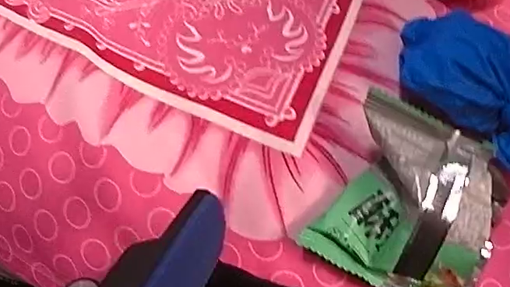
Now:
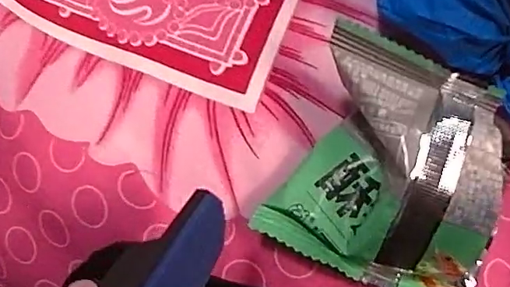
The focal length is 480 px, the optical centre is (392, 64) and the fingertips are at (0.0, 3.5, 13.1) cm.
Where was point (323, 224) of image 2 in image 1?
[354, 243]
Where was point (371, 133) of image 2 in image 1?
[392, 175]
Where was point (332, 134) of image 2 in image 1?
[362, 175]
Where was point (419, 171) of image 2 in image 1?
[428, 203]
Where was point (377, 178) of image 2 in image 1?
[396, 209]
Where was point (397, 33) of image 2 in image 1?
[415, 98]
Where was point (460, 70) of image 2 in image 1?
[463, 128]
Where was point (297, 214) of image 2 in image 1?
[334, 235]
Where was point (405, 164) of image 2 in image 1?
[418, 197]
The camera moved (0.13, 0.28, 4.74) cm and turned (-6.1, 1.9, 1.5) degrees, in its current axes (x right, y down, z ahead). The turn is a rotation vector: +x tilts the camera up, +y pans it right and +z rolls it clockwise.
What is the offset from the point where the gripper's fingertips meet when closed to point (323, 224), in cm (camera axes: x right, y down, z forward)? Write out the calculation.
Match in image 1: (354, 243)
Lens distortion: too large to triangulate
Depth by eye ≈ 14.0 cm
Right of the camera ≈ -2.1 cm
Down from the camera ≈ 4.9 cm
Offset = (right, down, depth) - fingertips = (-2.1, 4.9, 14.0) - (0.0, 3.5, 13.1) = (-2.1, 1.4, 0.9) cm
Between the fingers? maybe
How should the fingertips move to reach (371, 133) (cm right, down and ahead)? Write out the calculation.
Match in image 1: (392, 175)
Lens distortion: too large to triangulate
Depth by eye ≈ 15.5 cm
Right of the camera = (x - centre x) × depth / focal length = (371 - 392) × 15.5 / 480 = -0.7 cm
Down from the camera = (y - centre y) × depth / focal length = (133 - 64) × 15.5 / 480 = 2.2 cm
Offset = (right, down, depth) - fingertips = (-0.7, 2.2, 15.5) - (0.0, 3.5, 13.1) = (-0.7, -1.3, 2.4) cm
Between the fingers? no
